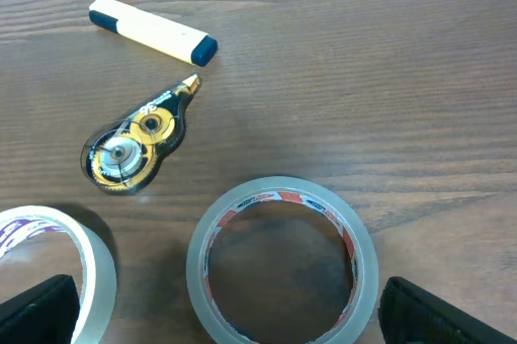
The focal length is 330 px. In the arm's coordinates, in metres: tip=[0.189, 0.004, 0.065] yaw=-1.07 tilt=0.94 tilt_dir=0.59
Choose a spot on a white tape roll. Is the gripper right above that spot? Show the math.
White tape roll: pixel (20, 220)
Going straight down, the gripper lands at: (242, 316)
Error right in the picture ≈ -0.120 m
Error up in the picture ≈ 0.047 m
Picture right, in the arm's axes = (cos(yaw), sin(yaw)) = (cos(-1.07), sin(-1.07)) = (0.480, -0.877)
Picture up, in the arm's axes = (-sin(yaw), cos(yaw)) = (0.877, 0.480)
Move = error right · picture right + error up · picture up = -0.120 · (0.480, -0.877) + 0.047 · (0.877, 0.480) = (-0.016, 0.128) m
Goal = tip + move = (0.189, 0.004) + (-0.016, 0.128) = (0.173, 0.132) m
Length of the move = √((-0.016)² + 0.128²) = 0.129 m
Lined up (within 0.02 m)? 0.129 ≥ 0.02, so no
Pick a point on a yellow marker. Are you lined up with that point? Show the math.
Yellow marker: pixel (153, 31)
Going straight down, the gripper lands at: (242, 316)
Error right in the picture ≈ -0.063 m
Error up in the picture ≈ 0.200 m
Picture right, in the arm's axes = (cos(yaw), sin(yaw)) = (cos(-1.07), sin(-1.07)) = (0.480, -0.877)
Picture up, in the arm's axes = (-sin(yaw), cos(yaw)) = (0.877, 0.480)
Move = error right · picture right + error up · picture up = -0.063 · (0.480, -0.877) + 0.200 · (0.877, 0.480) = (0.145, 0.151) m
Goal = tip + move = (0.189, 0.004) + (0.145, 0.151) = (0.334, 0.155) m
Length of the move = √(0.145² + 0.151²) = 0.209 m
Lined up (within 0.02 m)? 0.209 ≥ 0.02, so no
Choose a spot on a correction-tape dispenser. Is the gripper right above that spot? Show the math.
Correction-tape dispenser: pixel (132, 148)
Going straight down, the gripper lands at: (242, 316)
Error right in the picture ≈ -0.066 m
Error up in the picture ≈ 0.096 m
Picture right, in the arm's axes = (cos(yaw), sin(yaw)) = (cos(-1.07), sin(-1.07)) = (0.480, -0.877)
Picture up, in the arm's axes = (-sin(yaw), cos(yaw)) = (0.877, 0.480)
Move = error right · picture right + error up · picture up = -0.066 · (0.480, -0.877) + 0.096 · (0.877, 0.480) = (0.053, 0.104) m
Goal = tip + move = (0.189, 0.004) + (0.053, 0.104) = (0.242, 0.108) m
Length of the move = √(0.053² + 0.104²) = 0.117 m
Lined up (within 0.02 m)? 0.117 ≥ 0.02, so no
